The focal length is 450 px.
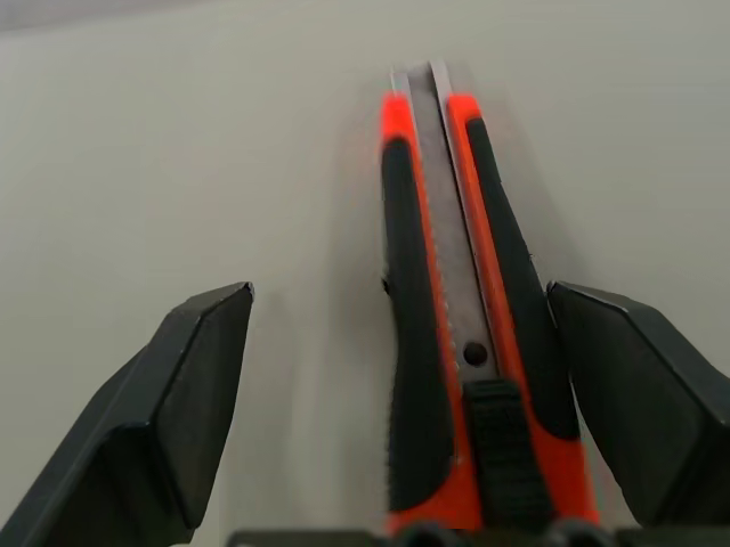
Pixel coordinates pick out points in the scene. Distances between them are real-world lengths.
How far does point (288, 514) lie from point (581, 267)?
0.086 metres

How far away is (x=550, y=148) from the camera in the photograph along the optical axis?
0.408ft

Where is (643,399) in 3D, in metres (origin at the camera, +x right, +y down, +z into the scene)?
(0.043, 0.019, 0.069)

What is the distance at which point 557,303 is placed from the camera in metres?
0.097

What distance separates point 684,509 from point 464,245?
0.204 feet

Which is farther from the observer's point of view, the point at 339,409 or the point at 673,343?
the point at 339,409

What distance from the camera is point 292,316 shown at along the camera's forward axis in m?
0.110

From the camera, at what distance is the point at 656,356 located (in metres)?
0.066

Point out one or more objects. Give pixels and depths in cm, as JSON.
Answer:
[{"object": "knife", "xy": [456, 342], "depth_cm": 9.3}]

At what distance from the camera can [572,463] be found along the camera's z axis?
7.6 cm

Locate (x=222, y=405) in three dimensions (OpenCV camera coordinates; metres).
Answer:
(-0.026, 0.024, 0.081)

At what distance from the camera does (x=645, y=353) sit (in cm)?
6.8

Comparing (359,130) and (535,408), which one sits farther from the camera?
(359,130)

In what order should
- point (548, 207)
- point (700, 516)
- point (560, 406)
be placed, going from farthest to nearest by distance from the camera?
point (548, 207) → point (560, 406) → point (700, 516)

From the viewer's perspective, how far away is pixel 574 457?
0.249 ft

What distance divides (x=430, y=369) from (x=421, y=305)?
0.045 feet

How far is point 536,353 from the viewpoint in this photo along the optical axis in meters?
0.086
